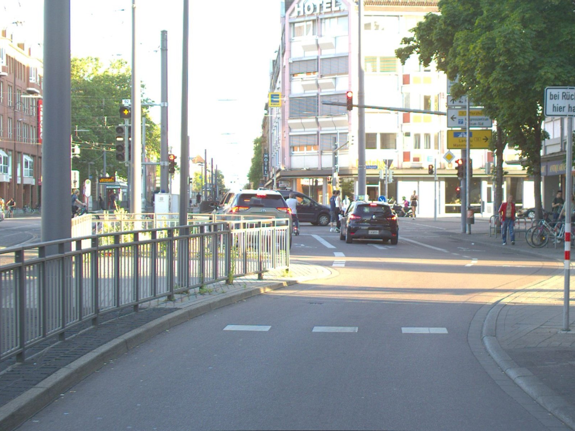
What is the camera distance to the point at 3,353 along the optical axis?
941 cm

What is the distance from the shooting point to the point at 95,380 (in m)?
10.1

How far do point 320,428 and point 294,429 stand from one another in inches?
7.1

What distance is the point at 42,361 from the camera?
34.7 feet

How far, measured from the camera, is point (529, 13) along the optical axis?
32167mm

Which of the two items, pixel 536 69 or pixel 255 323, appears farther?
pixel 536 69

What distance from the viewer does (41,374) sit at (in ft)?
32.1

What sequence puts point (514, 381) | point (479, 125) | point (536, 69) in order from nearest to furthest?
point (514, 381)
point (536, 69)
point (479, 125)

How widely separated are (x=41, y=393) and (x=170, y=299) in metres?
6.44

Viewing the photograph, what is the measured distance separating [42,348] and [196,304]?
18.2 feet

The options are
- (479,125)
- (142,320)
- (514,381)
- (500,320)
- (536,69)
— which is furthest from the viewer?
(479,125)

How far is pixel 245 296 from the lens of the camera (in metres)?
17.2

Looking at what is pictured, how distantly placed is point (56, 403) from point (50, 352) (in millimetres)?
2329

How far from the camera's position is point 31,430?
8.05 m

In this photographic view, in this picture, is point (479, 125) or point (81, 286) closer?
point (81, 286)

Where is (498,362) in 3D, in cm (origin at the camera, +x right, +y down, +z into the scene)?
(201, 139, 1173)

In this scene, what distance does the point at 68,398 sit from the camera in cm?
922

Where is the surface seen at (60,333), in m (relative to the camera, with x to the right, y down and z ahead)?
(-2.06, 1.06, 11.17)

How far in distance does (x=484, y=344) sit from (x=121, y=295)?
13.0 ft

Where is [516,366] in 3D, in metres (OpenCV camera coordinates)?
(2.08, 1.36, 11.15)

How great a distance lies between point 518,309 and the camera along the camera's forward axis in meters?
17.0

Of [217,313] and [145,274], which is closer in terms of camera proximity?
[145,274]

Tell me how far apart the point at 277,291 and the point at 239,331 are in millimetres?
4477
